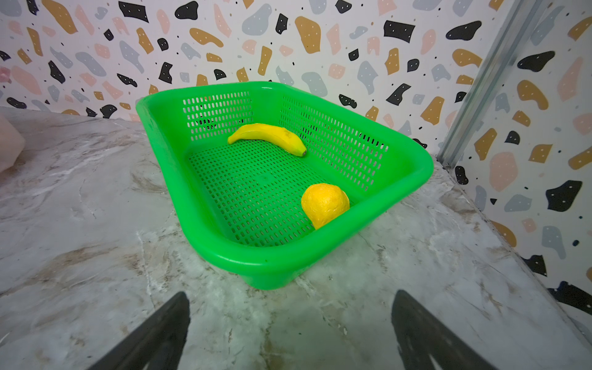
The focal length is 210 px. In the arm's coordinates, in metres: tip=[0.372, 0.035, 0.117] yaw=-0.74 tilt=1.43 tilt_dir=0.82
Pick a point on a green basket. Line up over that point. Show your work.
Green basket: at (256, 257)
Spot straight below the gripper: below the image
Offset right in the image ~ -0.018 m
Offset up in the image ~ 0.027 m
Image right, in the arm's axes = (cos(yaw), sin(yaw)) = (cos(-0.74), sin(-0.74)) = (0.738, -0.674)
Image up, in the arm's axes = (-sin(yaw), cos(yaw)) = (0.674, 0.738)
Move = offset right * image right + offset up * image up = -0.018 * (0.738, -0.674) + 0.027 * (0.674, 0.738) = (0.005, 0.032) m
Target = tip + move = (0.372, 0.035) + (0.005, 0.032) = (0.377, 0.067) m
Length of the move = sqrt(0.005**2 + 0.032**2) = 0.032 m
Lined up before the move (within 0.02 m)? 0.032 >= 0.02, so no
